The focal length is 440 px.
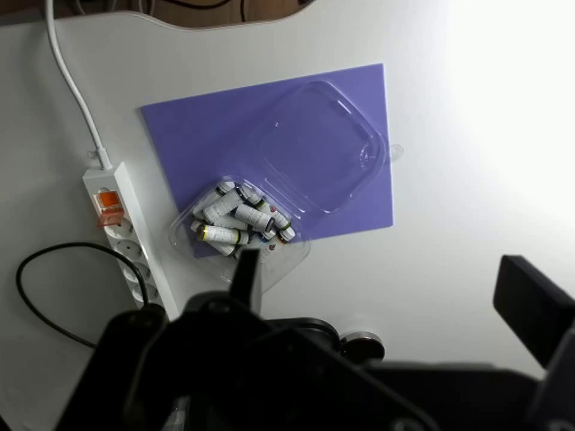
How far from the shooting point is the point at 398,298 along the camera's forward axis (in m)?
0.803

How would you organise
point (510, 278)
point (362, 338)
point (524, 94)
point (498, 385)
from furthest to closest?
point (362, 338) → point (524, 94) → point (510, 278) → point (498, 385)

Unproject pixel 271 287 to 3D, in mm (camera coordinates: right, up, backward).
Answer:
(-29, -126, -768)

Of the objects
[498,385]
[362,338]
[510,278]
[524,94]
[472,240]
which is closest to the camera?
[498,385]

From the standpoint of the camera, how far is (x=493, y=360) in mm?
910

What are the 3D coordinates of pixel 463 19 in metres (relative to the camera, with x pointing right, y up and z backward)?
(0.225, 0.251, -0.558)

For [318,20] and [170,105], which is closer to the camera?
[318,20]

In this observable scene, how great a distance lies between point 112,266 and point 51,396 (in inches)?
14.48

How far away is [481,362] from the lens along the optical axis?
910 mm

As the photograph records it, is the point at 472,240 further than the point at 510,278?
Yes

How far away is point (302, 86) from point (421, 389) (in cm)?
54.4

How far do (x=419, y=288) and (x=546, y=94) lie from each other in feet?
1.232

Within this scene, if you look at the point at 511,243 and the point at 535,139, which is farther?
the point at 511,243

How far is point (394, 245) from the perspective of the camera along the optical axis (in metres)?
0.738

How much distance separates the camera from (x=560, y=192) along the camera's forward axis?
0.703m

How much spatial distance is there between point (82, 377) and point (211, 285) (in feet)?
2.246

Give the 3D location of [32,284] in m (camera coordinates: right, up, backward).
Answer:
(-0.424, -0.114, -0.742)

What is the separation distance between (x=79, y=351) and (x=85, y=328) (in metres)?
0.062

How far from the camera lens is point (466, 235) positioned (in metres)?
0.737

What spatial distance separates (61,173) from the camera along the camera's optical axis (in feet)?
2.113

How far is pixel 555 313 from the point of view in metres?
0.124

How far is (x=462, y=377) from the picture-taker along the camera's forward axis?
93 millimetres

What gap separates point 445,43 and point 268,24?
0.765 ft
